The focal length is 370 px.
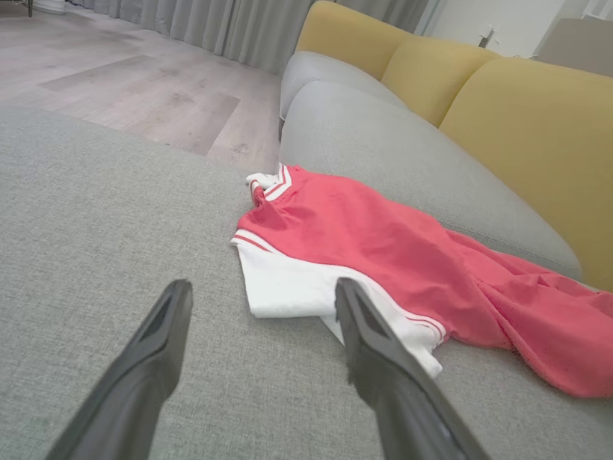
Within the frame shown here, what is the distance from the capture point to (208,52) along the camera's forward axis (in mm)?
3246

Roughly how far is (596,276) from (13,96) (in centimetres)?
174.1

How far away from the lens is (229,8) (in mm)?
3274

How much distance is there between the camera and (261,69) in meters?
3.462

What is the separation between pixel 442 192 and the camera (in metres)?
0.702

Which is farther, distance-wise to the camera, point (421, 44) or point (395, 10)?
point (395, 10)

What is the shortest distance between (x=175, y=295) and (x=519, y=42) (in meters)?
2.243

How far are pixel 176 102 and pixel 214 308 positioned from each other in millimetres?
1783

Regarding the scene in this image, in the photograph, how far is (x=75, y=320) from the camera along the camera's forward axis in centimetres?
16.6

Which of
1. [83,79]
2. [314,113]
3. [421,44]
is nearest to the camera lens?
[314,113]

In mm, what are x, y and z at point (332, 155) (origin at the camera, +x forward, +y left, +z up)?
(728, -48, 142)

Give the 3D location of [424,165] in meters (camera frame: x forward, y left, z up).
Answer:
(0.777, -0.235, 0.127)

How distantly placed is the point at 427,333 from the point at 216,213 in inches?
7.06

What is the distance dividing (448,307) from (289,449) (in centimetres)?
14.9

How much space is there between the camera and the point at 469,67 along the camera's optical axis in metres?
1.614

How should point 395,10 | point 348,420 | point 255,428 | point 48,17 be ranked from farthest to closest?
point 395,10
point 48,17
point 348,420
point 255,428

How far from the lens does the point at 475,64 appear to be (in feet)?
5.261

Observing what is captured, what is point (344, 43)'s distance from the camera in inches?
103.94

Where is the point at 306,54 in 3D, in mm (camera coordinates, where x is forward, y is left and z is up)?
(2360, 7, 1085)

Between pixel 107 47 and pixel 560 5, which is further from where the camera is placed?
pixel 107 47

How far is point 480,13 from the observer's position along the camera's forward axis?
233.3cm

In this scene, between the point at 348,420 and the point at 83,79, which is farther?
the point at 83,79

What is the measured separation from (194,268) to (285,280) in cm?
5.9
